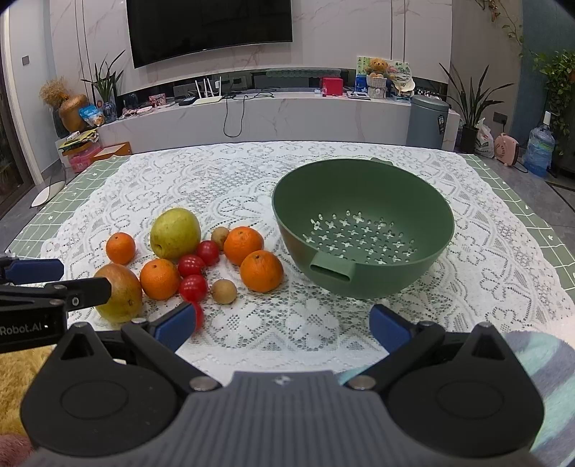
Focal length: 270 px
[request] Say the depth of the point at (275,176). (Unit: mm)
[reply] approx. 483 millimeters
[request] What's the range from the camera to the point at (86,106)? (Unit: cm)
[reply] approx. 166.8 centimeters
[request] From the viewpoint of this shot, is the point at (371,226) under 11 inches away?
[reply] no
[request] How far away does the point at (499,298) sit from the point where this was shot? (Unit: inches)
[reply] approx. 9.6 inches
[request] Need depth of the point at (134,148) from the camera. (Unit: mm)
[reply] approx. 1818 millimeters
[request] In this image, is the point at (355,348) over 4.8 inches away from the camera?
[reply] yes
